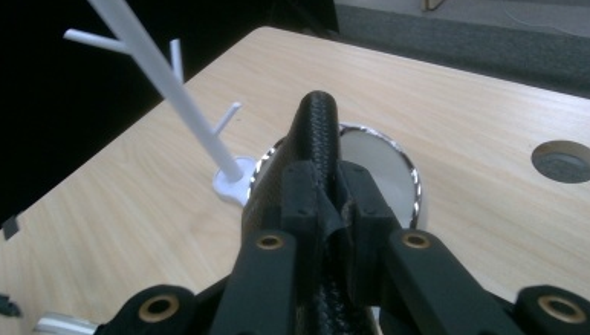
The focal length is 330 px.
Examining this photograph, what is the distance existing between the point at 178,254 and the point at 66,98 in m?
0.629

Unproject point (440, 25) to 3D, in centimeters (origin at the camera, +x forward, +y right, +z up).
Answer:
(114.5, 50.5, 49.2)

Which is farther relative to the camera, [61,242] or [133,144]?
[133,144]

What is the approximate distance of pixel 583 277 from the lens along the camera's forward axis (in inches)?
9.69

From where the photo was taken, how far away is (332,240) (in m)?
0.091

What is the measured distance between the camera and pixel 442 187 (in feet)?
1.060

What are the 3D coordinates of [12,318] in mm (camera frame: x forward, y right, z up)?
(385, -333, -179)

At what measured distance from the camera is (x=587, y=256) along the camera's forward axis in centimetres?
25.4

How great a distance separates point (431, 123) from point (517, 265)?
6.72 inches

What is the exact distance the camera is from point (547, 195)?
0.290 m

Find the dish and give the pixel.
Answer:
(381, 161)

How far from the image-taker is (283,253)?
6.7cm

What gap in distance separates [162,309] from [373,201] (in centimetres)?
5.4

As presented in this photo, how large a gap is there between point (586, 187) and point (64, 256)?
57.1 centimetres

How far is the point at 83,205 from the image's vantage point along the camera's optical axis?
474mm

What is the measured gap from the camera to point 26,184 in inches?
29.81

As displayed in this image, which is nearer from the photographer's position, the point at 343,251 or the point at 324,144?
the point at 343,251

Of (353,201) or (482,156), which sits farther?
(482,156)
